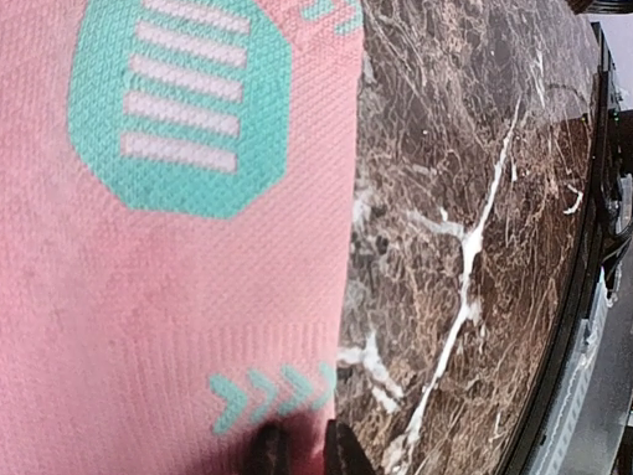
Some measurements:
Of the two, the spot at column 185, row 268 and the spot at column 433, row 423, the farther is the spot at column 433, row 423.
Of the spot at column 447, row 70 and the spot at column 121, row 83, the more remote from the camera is the spot at column 447, row 70.
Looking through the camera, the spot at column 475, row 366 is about 16.6 cm away.
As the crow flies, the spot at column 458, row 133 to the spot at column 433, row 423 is 11.2 cm.
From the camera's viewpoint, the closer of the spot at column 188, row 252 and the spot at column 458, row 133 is the spot at column 188, row 252.
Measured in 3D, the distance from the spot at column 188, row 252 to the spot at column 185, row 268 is 0.3 cm.
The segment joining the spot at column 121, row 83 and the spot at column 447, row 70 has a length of 13.0 cm.
